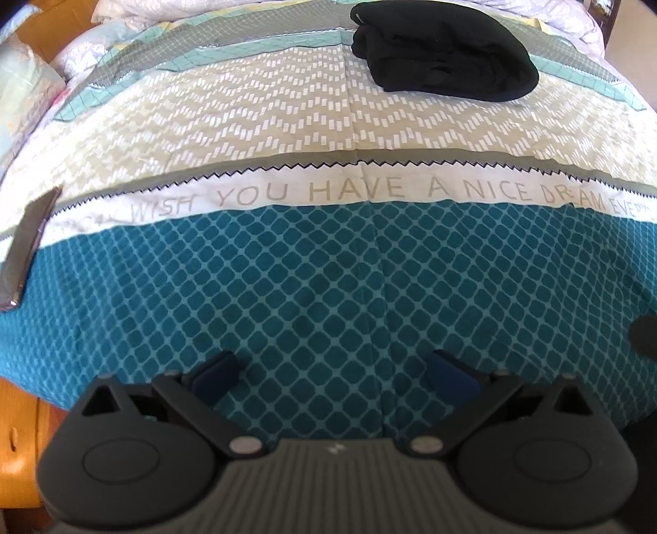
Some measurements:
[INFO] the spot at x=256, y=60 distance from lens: 13.1 in.
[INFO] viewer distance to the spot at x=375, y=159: 8.6 in.
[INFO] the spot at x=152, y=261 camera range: 7.2 in.
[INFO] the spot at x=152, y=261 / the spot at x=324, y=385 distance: 5.6 in.
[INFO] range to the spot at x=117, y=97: 12.6 in.
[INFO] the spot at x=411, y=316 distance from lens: 6.2 in.
